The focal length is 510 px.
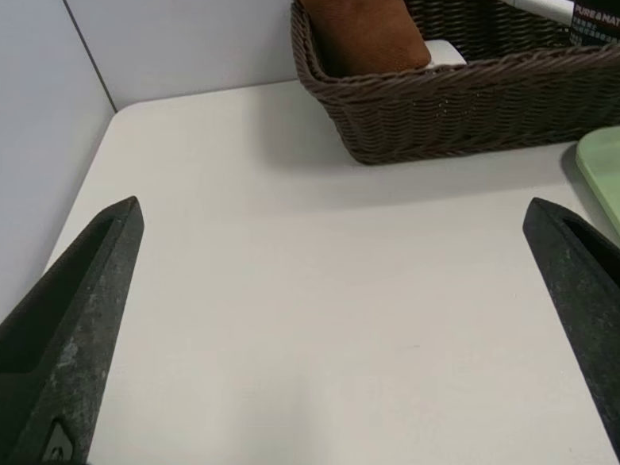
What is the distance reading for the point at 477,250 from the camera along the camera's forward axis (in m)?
0.36

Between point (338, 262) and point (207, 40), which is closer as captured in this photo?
point (338, 262)

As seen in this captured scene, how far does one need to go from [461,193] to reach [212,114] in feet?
0.88

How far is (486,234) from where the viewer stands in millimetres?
368

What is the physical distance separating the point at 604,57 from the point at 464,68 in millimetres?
86

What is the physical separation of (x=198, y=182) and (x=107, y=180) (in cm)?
9.5

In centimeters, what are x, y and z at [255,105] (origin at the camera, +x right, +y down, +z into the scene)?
(-5.7, -13.2, 52.7)

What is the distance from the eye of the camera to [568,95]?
1.223 feet

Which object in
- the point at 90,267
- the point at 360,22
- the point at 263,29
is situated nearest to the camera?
the point at 90,267

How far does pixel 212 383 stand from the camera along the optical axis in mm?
318

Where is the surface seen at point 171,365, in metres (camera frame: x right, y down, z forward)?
(-0.090, 0.086, 0.330)

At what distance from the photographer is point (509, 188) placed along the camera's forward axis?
39.5cm

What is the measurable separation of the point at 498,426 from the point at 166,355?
205mm

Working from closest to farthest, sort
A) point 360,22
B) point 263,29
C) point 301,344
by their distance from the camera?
point 301,344, point 360,22, point 263,29

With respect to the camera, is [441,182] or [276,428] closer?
[276,428]

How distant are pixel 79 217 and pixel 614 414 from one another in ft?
1.45

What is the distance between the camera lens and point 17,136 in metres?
0.40

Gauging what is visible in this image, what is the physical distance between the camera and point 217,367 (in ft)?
1.07

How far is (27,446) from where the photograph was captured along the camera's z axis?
64mm

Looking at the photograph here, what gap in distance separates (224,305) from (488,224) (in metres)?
0.20

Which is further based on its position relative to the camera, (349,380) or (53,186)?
(53,186)

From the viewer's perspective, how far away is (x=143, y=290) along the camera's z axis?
377 millimetres

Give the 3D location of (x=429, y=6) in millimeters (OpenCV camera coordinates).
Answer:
(111, -212, 482)
